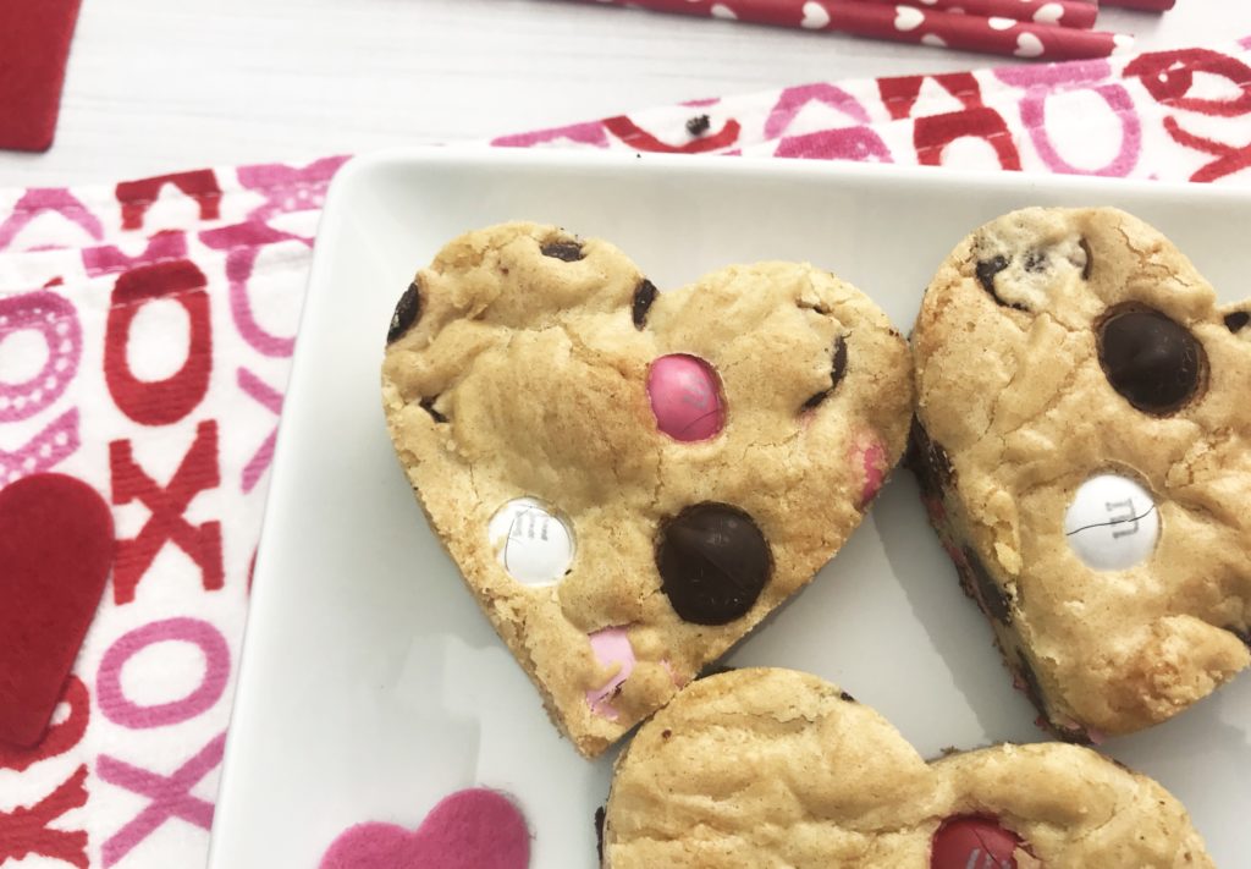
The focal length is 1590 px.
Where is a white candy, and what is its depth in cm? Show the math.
Location: (1112, 523)
Opposite edges: (1091, 477), (1133, 566)
Span in pixels = √((1133 - 1091)² + (566 - 477)²) = 98 px
Physical span ≈ 1.3 cm
Depth = focal length · physical span / span in pixels = 1590 · 1.3 / 98 = 21.1 cm
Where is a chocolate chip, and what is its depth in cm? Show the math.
Location: (712, 562)
Opposite edges: (706, 502), (720, 623)
Span in pixels = √((720 - 706)² + (623 - 502)²) = 122 px
Physical span ≈ 1.6 cm
Depth = focal length · physical span / span in pixels = 1590 · 1.6 / 122 = 20.9 cm
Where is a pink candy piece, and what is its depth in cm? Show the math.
Location: (609, 658)
Opposite edges: (604, 716), (616, 627)
Span in pixels = √((616 - 604)² + (716 - 627)²) = 90 px
Physical span ≈ 1.2 cm
Depth = focal length · physical span / span in pixels = 1590 · 1.2 / 90 = 21.2 cm
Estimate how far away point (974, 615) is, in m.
0.234
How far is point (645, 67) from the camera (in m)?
0.276
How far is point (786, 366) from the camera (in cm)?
22.0
